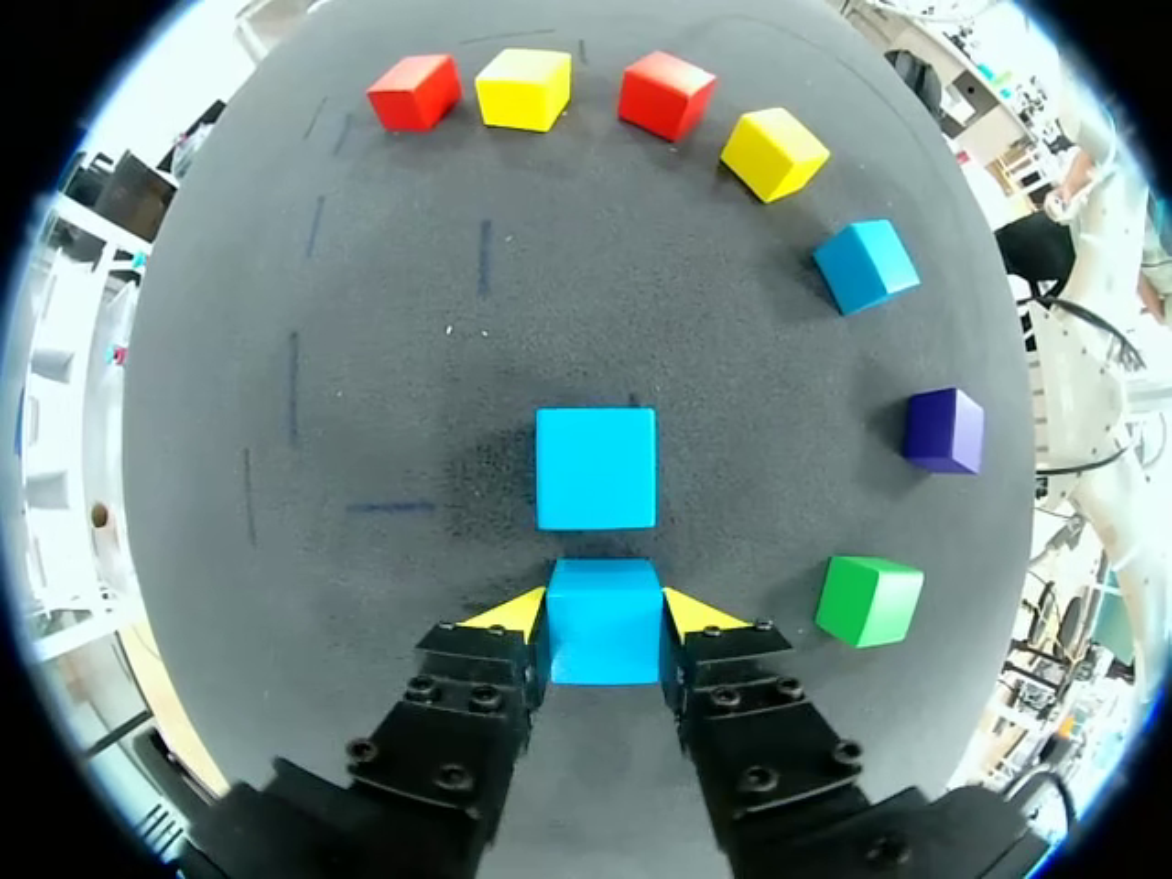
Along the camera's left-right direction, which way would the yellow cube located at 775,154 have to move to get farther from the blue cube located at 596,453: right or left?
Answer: right
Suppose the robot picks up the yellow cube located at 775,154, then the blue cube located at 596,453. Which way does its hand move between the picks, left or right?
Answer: left
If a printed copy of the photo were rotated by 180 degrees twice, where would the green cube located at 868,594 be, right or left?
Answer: right
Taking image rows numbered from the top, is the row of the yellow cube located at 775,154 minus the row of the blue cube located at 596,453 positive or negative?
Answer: negative
